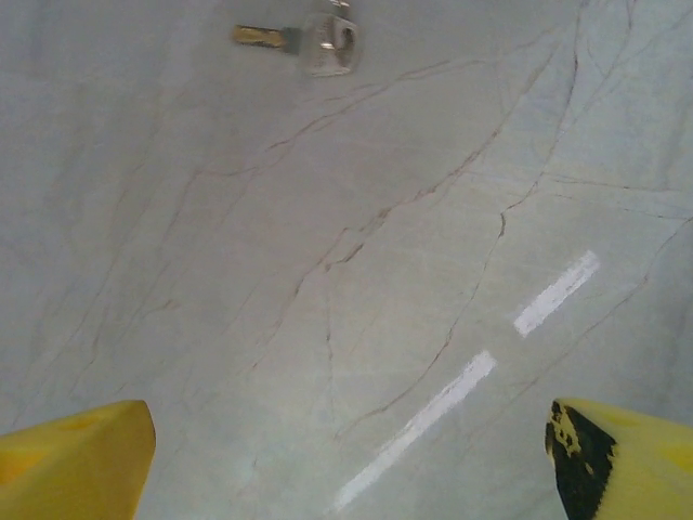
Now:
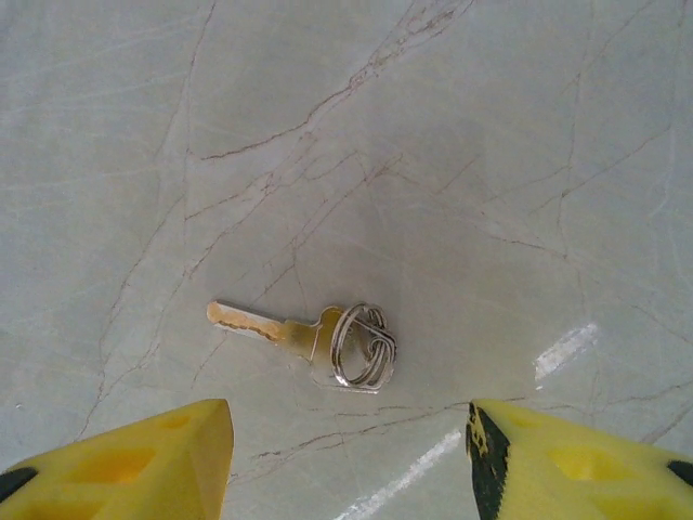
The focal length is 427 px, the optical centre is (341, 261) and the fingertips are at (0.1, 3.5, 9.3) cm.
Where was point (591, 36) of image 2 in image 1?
out of view
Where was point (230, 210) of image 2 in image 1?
out of view
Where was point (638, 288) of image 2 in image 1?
out of view
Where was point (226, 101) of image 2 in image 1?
out of view
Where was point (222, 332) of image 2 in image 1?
[241, 49]
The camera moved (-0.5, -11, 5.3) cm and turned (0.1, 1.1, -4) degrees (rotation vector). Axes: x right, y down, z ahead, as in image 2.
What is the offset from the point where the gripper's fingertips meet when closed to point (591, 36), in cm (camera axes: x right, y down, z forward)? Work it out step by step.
Match in image 1: out of view, so can't triangulate
Estimated depth ≈ 9.1 cm
Right of the camera = (x − centre x) × depth ÷ focal length = (591 − 341) × 9.1 ÷ 427 = 5.3 cm
Down from the camera = (y − centre y) × depth ÷ focal length = (36 − 261) × 9.1 ÷ 427 = -4.8 cm
Offset = (right, down, depth) − fingertips = (5.3, -4.8, 9.1) − (0.1, 3.5, 9.3) = (5.2, -8.3, -0.2) cm
Would closing now pinch that exact spot? no
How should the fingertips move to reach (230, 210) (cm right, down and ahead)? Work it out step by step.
Match in image 1: out of view, so can't triangulate
Estimated depth ≈ 11.3 cm
Right of the camera = (x − centre x) × depth ÷ focal length = (230 − 341) × 11.3 ÷ 427 = -2.9 cm
Down from the camera = (y − centre y) × depth ÷ focal length = (210 − 261) × 11.3 ÷ 427 = -1.3 cm
Offset = (right, down, depth) − fingertips = (-2.9, -1.3, 11.3) − (0.1, 3.5, 9.3) = (-3.0, -4.8, 2.0) cm
Would closing now pinch that exact spot? no
